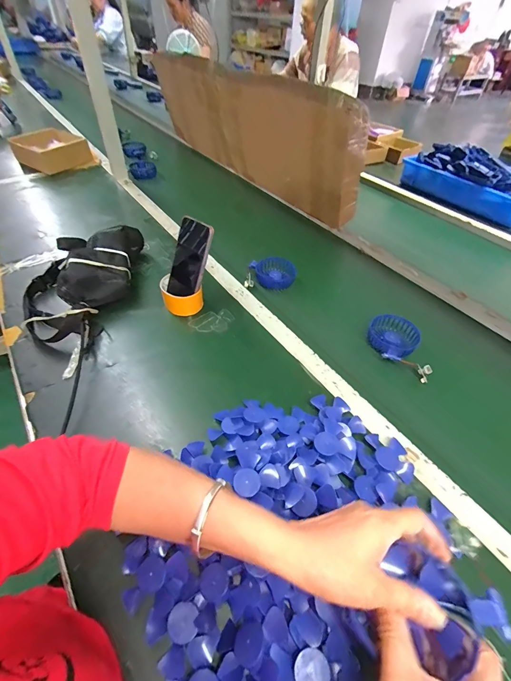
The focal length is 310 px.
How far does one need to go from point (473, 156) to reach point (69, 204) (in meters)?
1.219

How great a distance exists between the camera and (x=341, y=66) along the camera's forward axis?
148.8 cm

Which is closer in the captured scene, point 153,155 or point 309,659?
point 309,659

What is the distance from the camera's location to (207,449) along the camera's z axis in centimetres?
42.6

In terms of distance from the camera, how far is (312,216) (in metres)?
0.898

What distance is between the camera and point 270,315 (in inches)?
24.05

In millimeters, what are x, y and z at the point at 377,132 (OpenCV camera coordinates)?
(494, -844, 1273)

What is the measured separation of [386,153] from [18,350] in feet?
4.429

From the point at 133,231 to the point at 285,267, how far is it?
34.8 cm

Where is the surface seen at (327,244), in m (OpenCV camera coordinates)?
(0.213, -0.283, 0.925)

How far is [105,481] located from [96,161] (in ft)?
3.803

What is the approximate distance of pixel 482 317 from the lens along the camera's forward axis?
2.161 ft

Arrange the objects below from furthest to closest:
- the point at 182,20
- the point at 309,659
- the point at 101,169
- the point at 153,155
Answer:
the point at 182,20 > the point at 153,155 > the point at 101,169 > the point at 309,659

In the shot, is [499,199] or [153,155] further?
[153,155]

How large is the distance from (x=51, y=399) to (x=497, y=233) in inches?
45.38

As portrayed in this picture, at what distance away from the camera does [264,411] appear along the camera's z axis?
1.499 ft

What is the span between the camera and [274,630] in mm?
289

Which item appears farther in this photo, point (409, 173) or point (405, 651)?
point (409, 173)

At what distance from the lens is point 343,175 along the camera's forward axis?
0.745 metres

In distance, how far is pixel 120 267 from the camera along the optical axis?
603mm

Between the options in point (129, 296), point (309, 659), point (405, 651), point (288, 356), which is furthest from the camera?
point (129, 296)

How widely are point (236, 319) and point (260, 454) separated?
0.278 metres

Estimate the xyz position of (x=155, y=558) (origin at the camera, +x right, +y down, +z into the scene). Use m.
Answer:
(-0.107, 0.235, 0.338)
